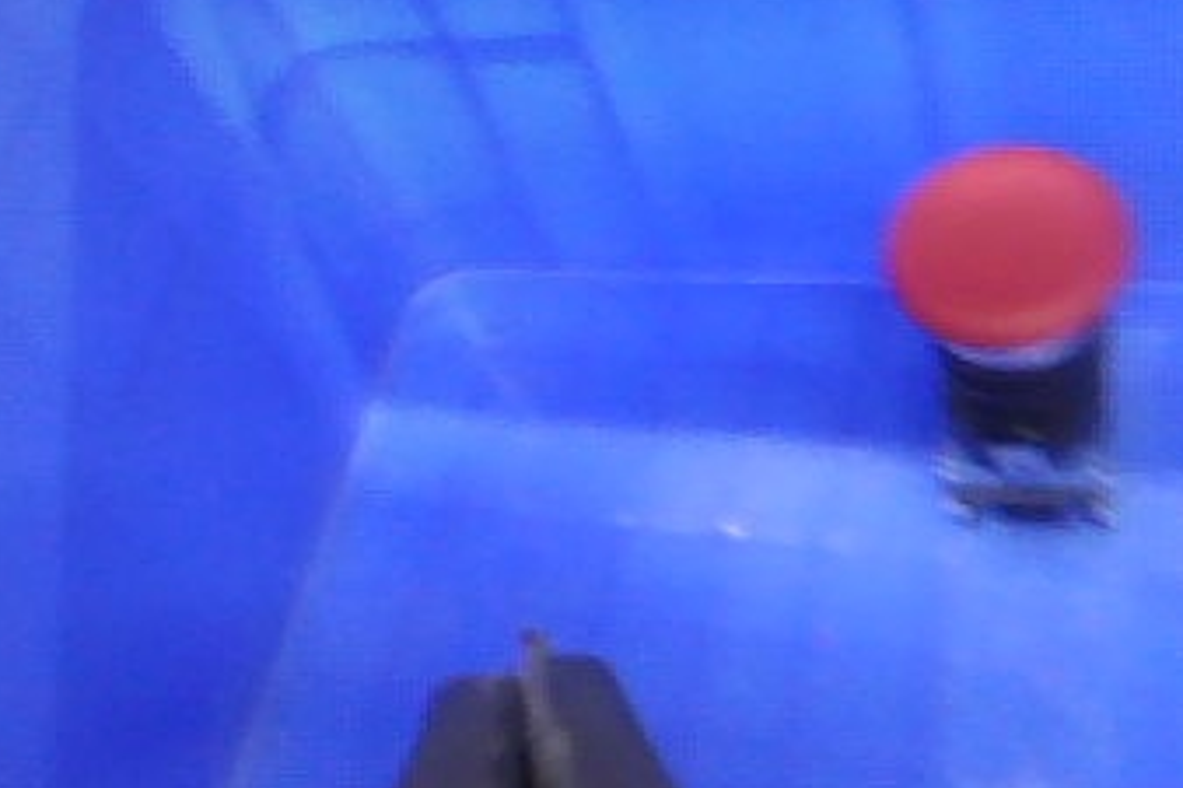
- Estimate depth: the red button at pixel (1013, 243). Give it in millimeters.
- Estimated at 284mm.
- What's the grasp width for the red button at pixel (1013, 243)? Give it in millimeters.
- 38mm wide.
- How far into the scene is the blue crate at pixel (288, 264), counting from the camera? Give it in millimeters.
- It's about 372mm away.
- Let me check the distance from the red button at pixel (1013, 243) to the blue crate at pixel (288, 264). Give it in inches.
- Roughly 6.2in.
